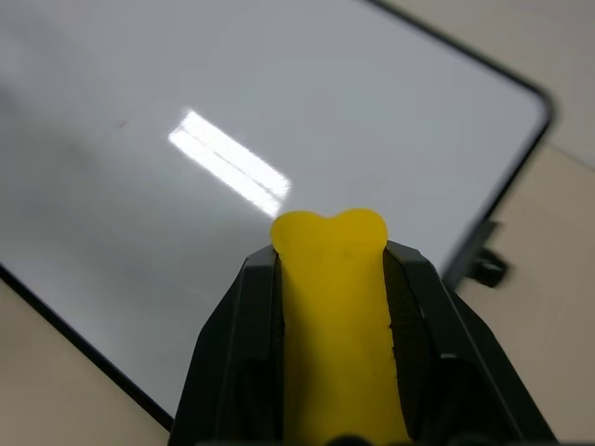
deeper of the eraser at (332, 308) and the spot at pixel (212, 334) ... eraser at (332, 308)
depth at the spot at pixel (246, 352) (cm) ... 6.2
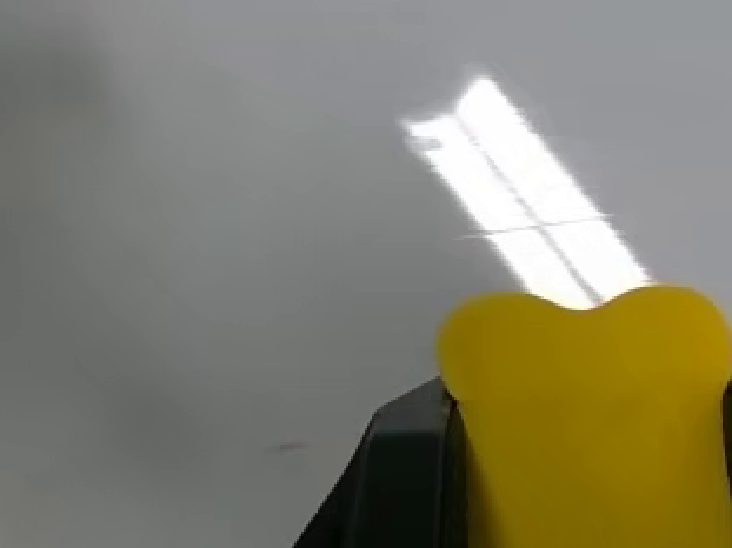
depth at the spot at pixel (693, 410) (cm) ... 8.8
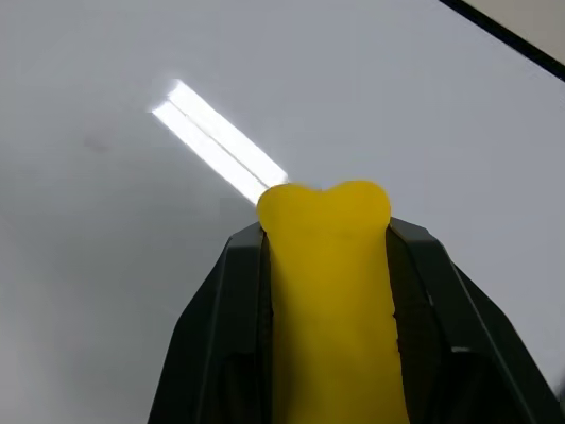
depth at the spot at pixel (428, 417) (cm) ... 6.8
